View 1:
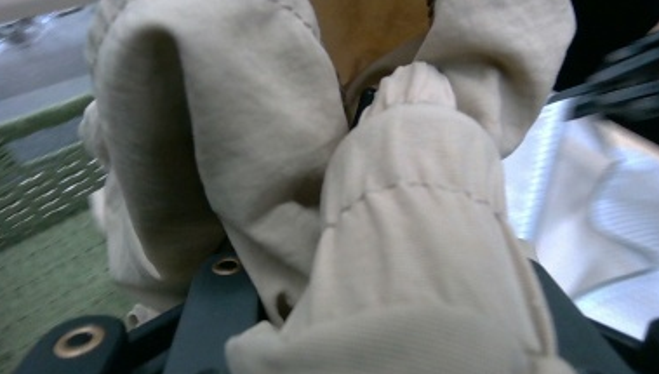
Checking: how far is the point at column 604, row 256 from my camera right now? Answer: It's about 1.4 ft away.
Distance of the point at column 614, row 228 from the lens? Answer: 1.5 ft.
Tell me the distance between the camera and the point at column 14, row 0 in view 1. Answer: I'd say 4.1 ft.
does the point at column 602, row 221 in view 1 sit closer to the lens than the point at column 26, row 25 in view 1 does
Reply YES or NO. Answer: YES
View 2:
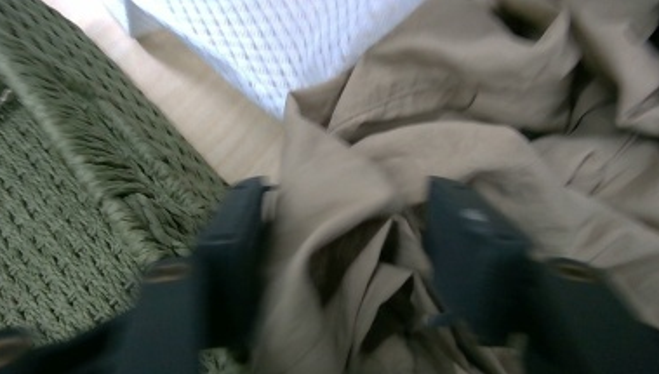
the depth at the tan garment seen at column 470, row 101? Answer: It's about 0.6 ft away.
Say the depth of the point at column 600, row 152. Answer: Roughly 0.6 ft.
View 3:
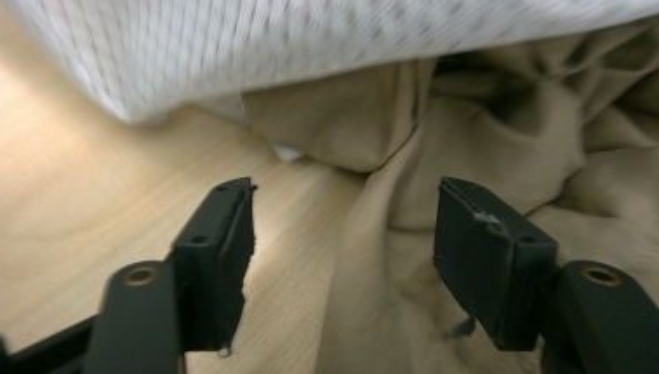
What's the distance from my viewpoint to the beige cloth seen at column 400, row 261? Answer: The depth is 0.4 ft.
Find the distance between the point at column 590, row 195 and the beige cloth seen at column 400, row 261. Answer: About 0.3 ft, straight-line.
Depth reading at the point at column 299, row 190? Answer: Close to 0.5 ft.
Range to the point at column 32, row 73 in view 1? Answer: 5.3 ft from the camera.
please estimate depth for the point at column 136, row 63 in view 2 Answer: Depth: 0.9 ft.
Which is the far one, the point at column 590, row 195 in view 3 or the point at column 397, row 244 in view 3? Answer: Looks like the point at column 590, row 195 in view 3.
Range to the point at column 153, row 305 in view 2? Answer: Maybe 0.2 ft.
